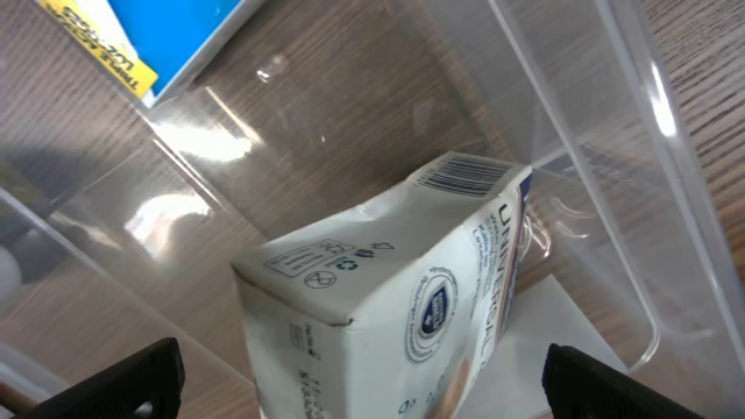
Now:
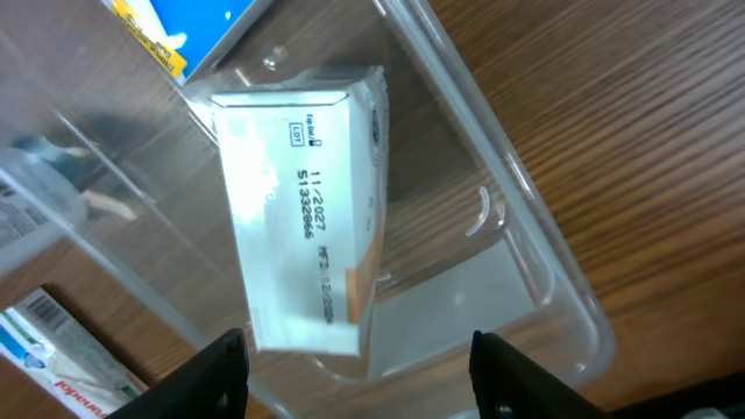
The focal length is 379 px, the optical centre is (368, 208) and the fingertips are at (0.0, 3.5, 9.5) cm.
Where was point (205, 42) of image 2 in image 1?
[184, 46]
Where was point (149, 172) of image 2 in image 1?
[105, 218]
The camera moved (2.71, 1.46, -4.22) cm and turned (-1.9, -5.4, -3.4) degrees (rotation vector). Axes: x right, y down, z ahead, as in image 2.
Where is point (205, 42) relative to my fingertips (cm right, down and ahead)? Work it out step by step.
Same point in image 1: (184, 46)
Lens distortion: small
With the camera's turn undone = (184, 46) rotated by (1.9, 5.4, 3.4) degrees = (234, 28)
Disparity in x = 234 - 205 = 29 px
Pixels from centre = 234 - 368 = -134 px
Depth = (focal length · move right - pixels from centre · move ahead) / disparity = (379 · 2.71 - (-134) · (-4.22)) / 29 = (1027.09 - 565.48) / 29 = 461.61 / 29 = 15.9 cm
Right of the camera = (x - centre x) · depth / focal length = (205 - 368) · 15.9 / 379 = -6.8 cm
Down from the camera = (y - centre y) · depth / focal length = (42 - 208) · 15.9 / 379 = -7.0 cm
From the fingertips = (right, down, depth) - fingertips = (-6.8, -7.0, 15.9) - (0.0, 3.5, 9.5) = (-6.8, -10.5, 6.4) cm
Between the fingers? no
